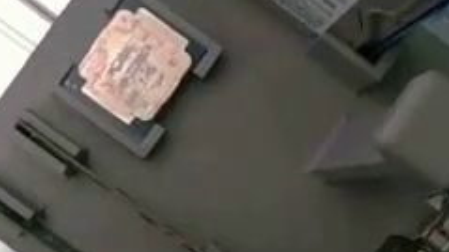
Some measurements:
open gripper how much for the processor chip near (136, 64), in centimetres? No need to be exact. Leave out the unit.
4
